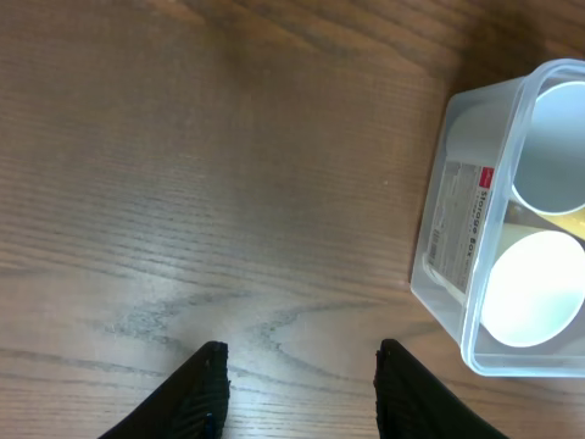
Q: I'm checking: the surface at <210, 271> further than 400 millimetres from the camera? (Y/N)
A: N
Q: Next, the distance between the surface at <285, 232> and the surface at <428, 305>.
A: 119 millimetres
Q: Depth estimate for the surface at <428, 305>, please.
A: 293 millimetres
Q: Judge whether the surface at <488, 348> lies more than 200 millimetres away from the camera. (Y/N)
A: Y
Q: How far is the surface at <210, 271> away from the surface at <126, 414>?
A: 134 millimetres
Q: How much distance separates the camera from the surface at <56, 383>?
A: 291 millimetres
